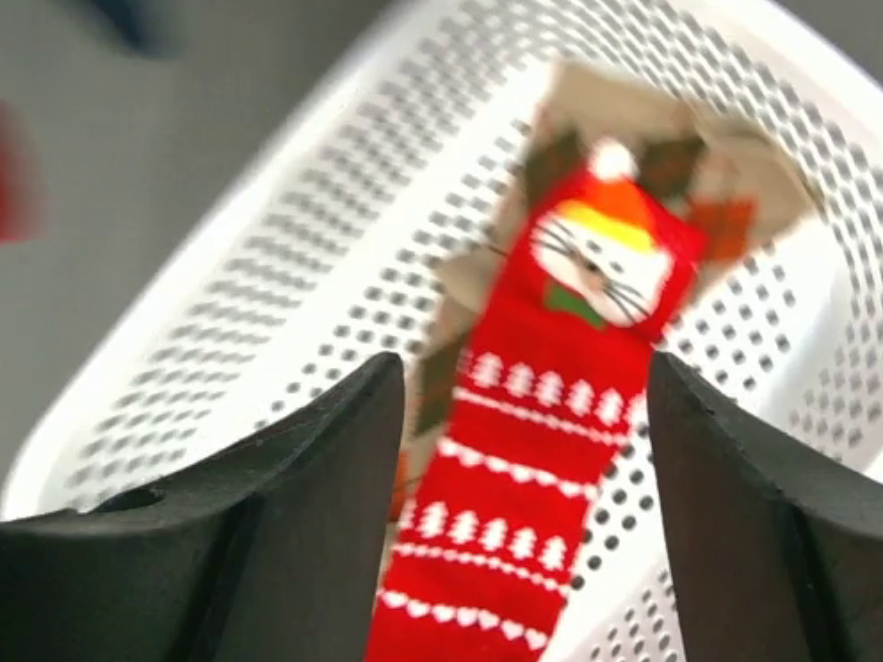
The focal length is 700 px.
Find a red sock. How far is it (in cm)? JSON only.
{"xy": [549, 399], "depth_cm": 30.3}
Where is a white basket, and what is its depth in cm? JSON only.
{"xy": [846, 335], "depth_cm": 28.9}
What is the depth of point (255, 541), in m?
0.069
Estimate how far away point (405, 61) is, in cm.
28.0
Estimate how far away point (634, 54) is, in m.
0.318
